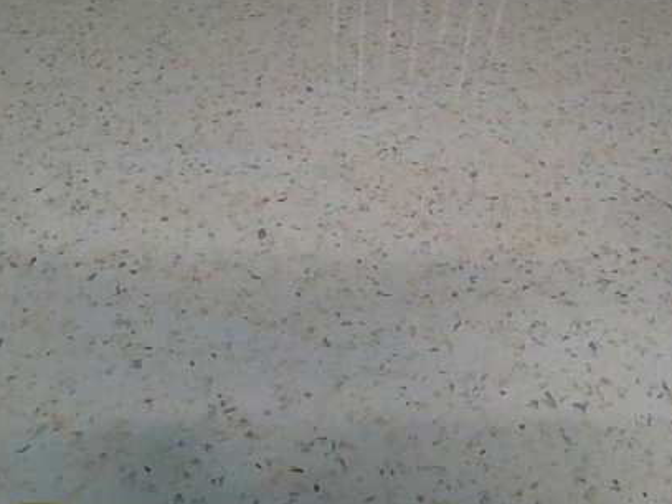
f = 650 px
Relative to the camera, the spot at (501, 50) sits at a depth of 35.5 cm.
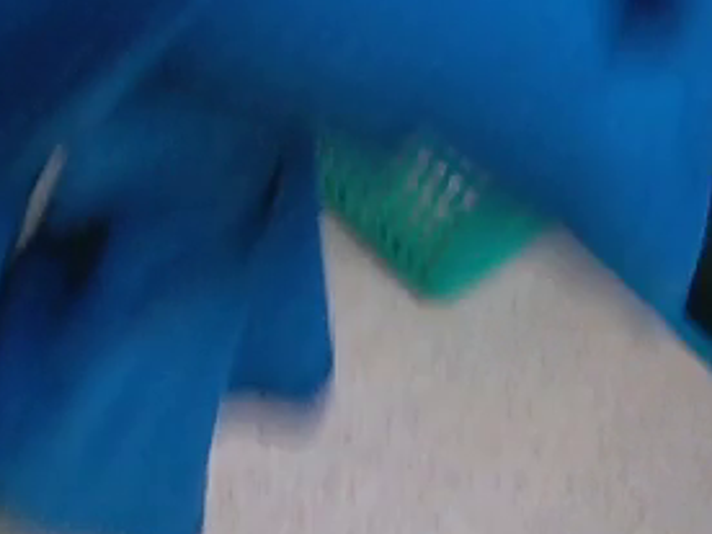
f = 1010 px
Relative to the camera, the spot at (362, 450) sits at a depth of 45.6 cm.
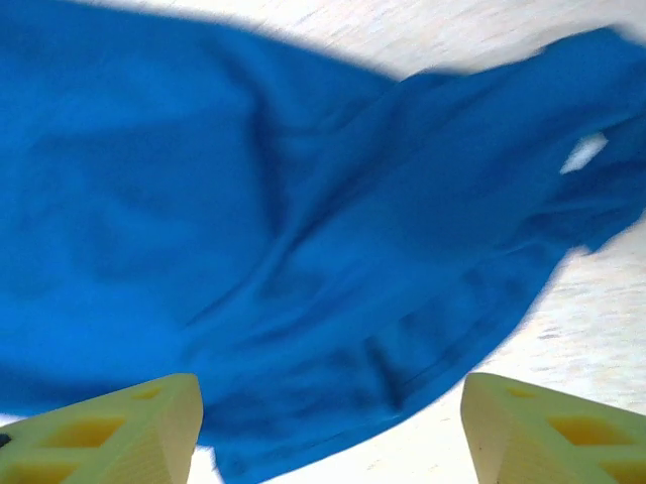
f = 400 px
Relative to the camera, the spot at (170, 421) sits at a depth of 7.8 cm.
